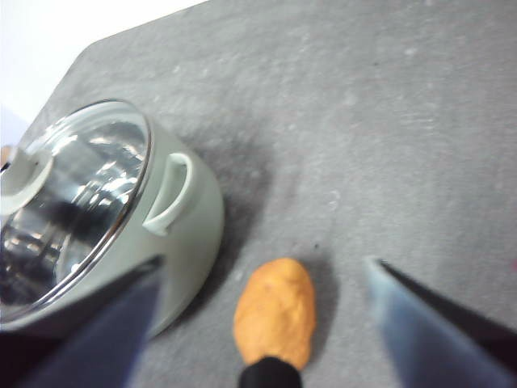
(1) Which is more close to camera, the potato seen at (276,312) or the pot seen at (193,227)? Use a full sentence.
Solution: Of the potato seen at (276,312) and the pot seen at (193,227), the one in front from the camera's view is the potato.
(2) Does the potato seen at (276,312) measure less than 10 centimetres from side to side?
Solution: Yes.
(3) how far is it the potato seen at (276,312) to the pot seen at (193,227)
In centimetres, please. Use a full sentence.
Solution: The segment joining the potato seen at (276,312) and the pot seen at (193,227) has a length of 11.6 centimetres.
